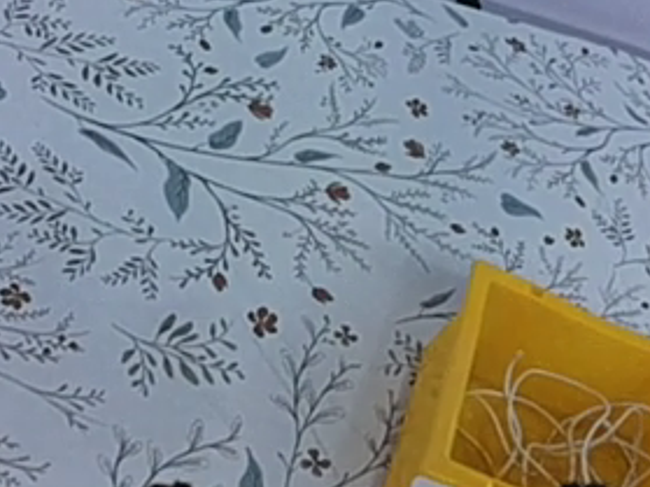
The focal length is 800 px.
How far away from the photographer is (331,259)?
453mm

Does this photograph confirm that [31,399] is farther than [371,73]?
No

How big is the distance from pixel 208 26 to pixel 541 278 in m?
0.28

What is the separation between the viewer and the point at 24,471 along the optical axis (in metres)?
0.33

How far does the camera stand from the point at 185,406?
0.38m

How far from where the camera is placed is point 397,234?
48.0 centimetres

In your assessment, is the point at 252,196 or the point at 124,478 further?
the point at 252,196

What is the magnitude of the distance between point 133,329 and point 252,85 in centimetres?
19.4

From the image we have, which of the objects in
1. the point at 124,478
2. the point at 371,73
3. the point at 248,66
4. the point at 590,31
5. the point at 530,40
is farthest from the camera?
the point at 590,31

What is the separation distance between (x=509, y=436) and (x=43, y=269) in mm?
249

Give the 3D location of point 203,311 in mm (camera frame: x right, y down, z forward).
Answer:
(-62, 35, 407)

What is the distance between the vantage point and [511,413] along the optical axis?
0.39 metres

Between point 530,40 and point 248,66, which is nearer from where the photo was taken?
point 248,66

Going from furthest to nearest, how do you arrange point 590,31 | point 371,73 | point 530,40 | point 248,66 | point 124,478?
point 590,31, point 530,40, point 371,73, point 248,66, point 124,478

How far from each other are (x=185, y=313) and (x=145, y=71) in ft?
0.55

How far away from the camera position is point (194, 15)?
52.4 cm

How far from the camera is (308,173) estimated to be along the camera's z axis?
483 mm

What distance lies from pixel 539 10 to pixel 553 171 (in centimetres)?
21.1

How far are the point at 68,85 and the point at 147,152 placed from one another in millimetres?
66

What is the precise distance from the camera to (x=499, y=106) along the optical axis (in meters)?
0.58

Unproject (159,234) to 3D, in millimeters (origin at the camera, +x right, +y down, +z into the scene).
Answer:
(-89, -4, 424)

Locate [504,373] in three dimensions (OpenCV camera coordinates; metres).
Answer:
(0.092, 0.069, 0.404)

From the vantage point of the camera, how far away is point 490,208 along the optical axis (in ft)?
1.70
